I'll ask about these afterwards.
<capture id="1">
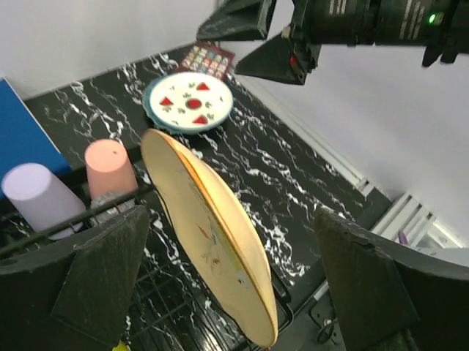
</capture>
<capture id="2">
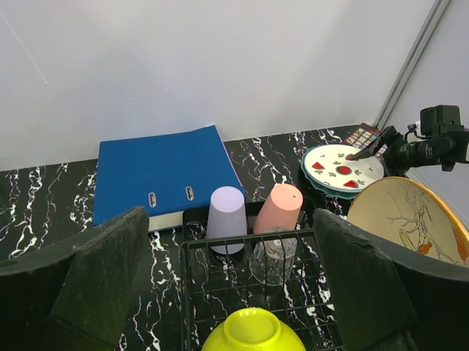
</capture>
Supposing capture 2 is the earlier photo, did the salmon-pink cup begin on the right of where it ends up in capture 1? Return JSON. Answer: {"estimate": "yes"}
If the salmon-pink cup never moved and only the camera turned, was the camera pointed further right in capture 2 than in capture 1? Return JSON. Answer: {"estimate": "no"}
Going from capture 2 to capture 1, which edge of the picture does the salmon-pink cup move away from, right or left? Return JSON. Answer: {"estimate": "right"}
